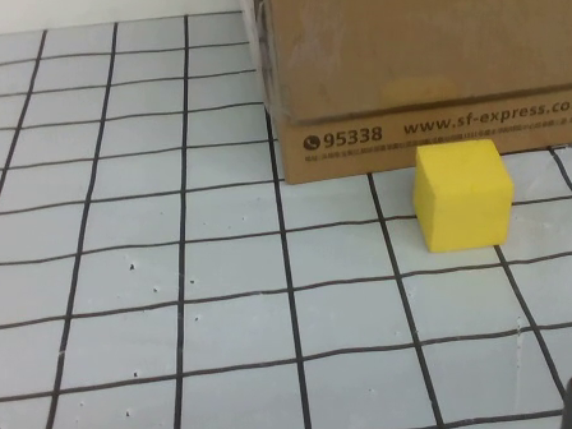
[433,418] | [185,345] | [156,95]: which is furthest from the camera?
[156,95]

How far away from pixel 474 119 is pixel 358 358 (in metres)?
0.153

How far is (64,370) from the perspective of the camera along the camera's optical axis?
1.090 feet

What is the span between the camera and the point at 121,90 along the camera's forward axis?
20.36 inches

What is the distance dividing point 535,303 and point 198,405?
6.04 inches

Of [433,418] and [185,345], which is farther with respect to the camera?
[185,345]

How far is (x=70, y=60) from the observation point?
55.5 centimetres

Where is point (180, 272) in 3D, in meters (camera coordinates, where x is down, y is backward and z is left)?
(0.028, -0.374, 0.051)

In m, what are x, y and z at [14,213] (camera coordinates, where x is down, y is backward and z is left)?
(0.000, -0.421, 0.145)

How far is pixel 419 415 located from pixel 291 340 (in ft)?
0.215

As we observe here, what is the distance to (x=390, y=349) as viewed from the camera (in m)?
0.325

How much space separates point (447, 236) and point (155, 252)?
0.144 meters

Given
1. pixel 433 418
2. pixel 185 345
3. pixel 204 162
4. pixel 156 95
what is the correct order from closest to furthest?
1. pixel 433 418
2. pixel 185 345
3. pixel 204 162
4. pixel 156 95

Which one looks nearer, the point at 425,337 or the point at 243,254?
the point at 425,337

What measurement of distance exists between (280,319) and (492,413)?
0.328 feet

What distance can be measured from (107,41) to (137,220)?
0.708ft

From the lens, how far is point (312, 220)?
1.300 ft

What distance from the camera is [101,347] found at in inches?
13.38

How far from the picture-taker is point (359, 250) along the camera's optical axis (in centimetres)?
37.5

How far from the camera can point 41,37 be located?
0.587m

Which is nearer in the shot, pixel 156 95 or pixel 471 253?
pixel 471 253

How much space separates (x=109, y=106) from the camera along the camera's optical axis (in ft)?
1.647

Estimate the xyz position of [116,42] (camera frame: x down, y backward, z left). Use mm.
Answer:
(-125, -573, 123)
